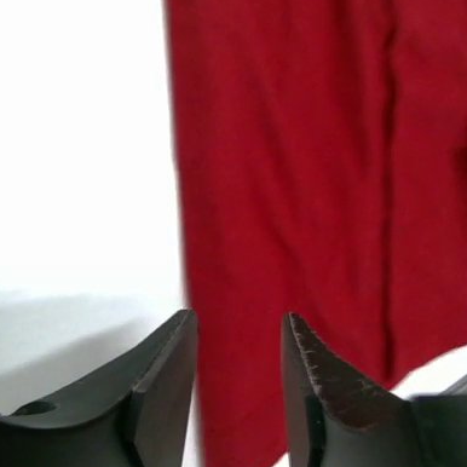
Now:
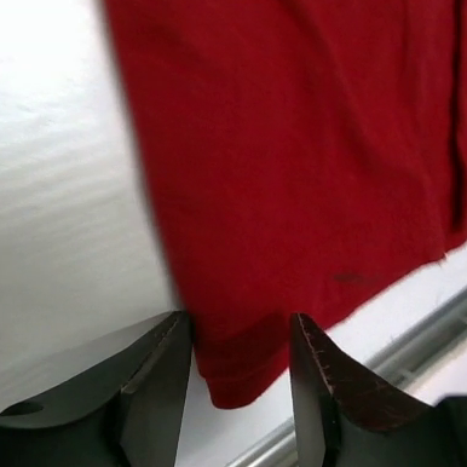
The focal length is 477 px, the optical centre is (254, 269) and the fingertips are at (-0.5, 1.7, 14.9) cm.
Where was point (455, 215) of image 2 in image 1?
[387, 368]
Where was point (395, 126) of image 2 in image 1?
[344, 310]
